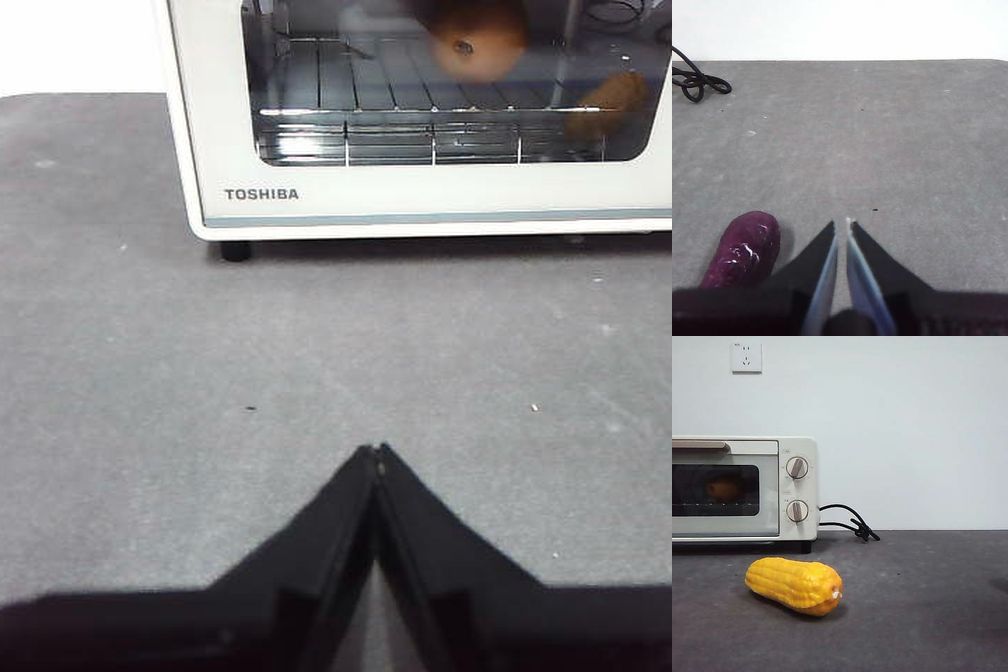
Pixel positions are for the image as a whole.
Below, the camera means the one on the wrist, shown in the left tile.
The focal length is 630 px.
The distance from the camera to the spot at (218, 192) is 14.6 inches.
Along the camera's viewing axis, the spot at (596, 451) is 10.8 inches out.
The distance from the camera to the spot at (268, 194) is 14.7 inches.
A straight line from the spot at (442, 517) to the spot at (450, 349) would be 9.6 inches long.
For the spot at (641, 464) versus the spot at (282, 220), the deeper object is the spot at (282, 220).
